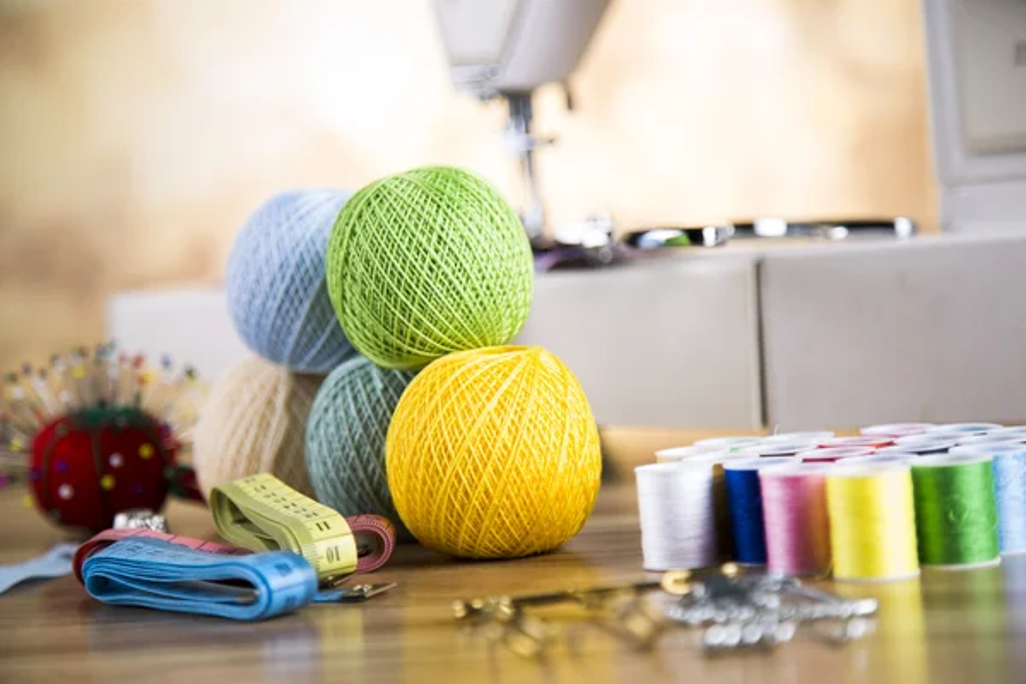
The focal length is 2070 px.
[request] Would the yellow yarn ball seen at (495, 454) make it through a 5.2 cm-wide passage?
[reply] no
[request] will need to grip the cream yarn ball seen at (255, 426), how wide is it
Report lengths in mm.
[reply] 58 mm or so.
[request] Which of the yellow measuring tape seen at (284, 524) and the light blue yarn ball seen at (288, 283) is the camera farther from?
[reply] Probably the light blue yarn ball.
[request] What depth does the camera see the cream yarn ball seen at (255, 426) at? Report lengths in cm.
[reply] I'd estimate 78.7 cm.
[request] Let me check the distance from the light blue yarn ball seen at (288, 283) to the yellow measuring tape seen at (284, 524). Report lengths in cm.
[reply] The distance is about 13.6 cm.
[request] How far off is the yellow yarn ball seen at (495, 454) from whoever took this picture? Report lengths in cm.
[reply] Estimated at 66.4 cm.
